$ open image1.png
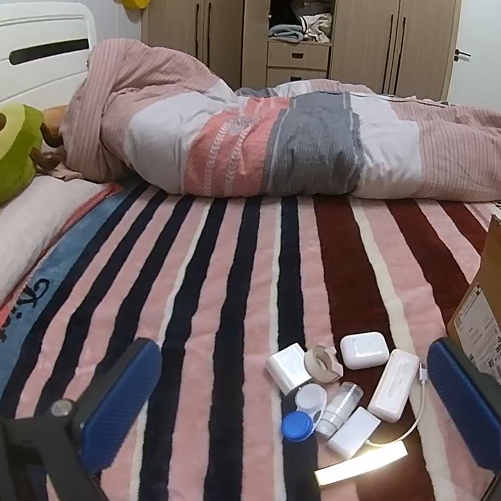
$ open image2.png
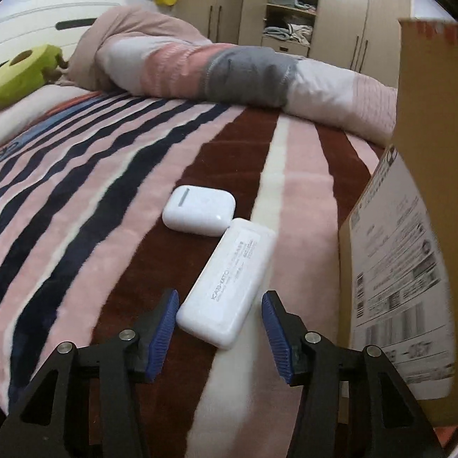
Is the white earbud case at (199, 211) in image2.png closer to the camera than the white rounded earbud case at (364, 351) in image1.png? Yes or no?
yes
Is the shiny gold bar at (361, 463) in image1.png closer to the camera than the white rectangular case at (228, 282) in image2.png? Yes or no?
no
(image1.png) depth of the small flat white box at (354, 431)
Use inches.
10.2
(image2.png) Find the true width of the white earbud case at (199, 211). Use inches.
2.0
